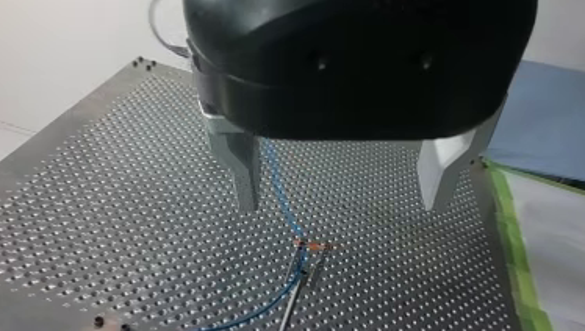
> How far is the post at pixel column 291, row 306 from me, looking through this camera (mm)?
The post at pixel column 291, row 306 sits about 571 millimetres away.
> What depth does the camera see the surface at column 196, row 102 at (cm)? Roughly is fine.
The camera is 98 centimetres from the surface at column 196, row 102.
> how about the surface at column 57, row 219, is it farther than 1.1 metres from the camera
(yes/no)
no
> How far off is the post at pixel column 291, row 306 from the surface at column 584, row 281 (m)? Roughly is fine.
Just about 0.53 metres.
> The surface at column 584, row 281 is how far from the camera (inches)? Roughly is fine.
Roughly 31 inches from the viewpoint.
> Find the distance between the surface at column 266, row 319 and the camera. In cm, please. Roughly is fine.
58 centimetres.
